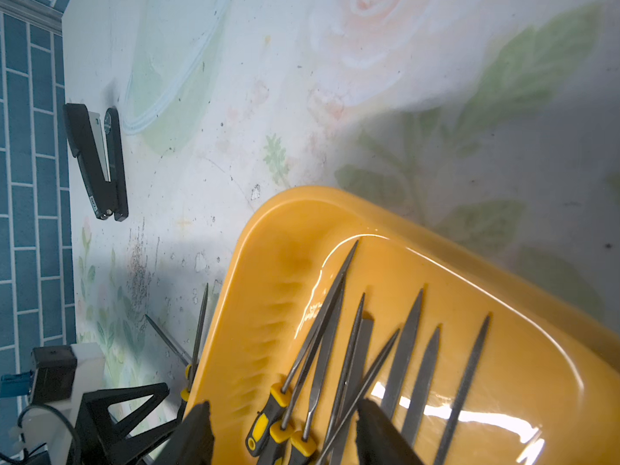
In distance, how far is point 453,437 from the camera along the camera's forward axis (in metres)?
0.15

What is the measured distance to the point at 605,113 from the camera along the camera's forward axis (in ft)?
0.42

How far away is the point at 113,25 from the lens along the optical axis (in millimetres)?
401

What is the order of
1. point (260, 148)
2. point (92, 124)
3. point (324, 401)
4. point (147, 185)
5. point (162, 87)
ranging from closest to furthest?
point (324, 401)
point (260, 148)
point (162, 87)
point (147, 185)
point (92, 124)

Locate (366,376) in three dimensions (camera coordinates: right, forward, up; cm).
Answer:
(3.2, 17.4, -7.9)

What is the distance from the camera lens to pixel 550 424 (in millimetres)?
130

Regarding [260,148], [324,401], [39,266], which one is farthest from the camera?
[39,266]

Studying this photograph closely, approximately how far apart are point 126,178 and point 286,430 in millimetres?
365

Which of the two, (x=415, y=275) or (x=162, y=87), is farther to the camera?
(x=162, y=87)

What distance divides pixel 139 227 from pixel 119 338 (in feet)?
0.58

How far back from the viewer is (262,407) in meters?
0.22

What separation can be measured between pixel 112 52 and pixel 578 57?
1.682ft

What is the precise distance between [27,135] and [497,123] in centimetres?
80.2

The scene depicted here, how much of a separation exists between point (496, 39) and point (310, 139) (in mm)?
103

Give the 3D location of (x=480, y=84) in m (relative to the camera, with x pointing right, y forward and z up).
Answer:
(0.078, 0.150, 0.064)

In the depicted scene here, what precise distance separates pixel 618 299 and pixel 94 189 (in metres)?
0.47

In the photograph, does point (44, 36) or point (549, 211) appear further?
point (44, 36)

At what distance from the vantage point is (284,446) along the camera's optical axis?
201mm

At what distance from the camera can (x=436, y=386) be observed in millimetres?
155

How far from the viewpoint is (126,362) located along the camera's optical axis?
396mm

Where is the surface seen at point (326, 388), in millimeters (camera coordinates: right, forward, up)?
(10, 191, -96)

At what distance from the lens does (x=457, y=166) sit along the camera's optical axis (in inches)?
6.09

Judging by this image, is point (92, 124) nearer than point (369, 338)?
No
